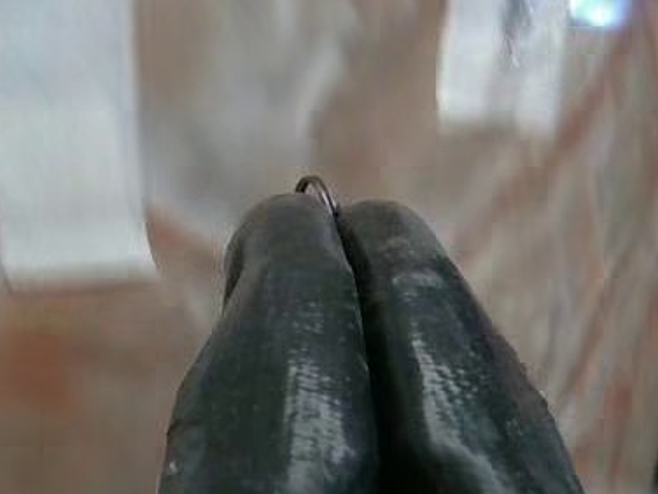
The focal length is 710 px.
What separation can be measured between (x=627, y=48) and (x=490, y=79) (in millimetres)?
142

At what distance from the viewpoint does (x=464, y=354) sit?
6.4 cm

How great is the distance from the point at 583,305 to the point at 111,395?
0.327 metres

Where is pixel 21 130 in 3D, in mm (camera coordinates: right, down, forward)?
(-60, -23, 131)

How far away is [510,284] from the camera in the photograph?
33.3cm

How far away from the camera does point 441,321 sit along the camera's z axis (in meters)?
0.067

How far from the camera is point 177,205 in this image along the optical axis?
0.168 meters

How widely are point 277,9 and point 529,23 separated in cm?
13.6

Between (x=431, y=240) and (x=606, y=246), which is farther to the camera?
(x=606, y=246)

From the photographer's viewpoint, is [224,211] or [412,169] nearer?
[224,211]

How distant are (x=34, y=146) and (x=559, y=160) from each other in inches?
10.32

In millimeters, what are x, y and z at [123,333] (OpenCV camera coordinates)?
(-50, 21, 167)

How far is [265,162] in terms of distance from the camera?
186 mm

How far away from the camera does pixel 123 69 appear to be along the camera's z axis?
0.144 metres

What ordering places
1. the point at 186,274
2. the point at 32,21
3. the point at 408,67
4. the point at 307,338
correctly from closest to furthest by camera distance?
the point at 307,338
the point at 32,21
the point at 186,274
the point at 408,67

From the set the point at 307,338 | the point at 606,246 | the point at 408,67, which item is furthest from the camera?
the point at 606,246

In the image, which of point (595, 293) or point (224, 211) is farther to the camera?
point (595, 293)

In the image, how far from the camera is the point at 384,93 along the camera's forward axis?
0.714 feet

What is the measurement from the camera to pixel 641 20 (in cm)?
36.6

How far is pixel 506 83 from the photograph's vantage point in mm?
272

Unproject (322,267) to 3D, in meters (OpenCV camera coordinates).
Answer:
(-0.001, 0.002, 0.072)

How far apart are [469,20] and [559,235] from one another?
0.521ft

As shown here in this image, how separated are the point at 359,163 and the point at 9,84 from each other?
0.116 metres
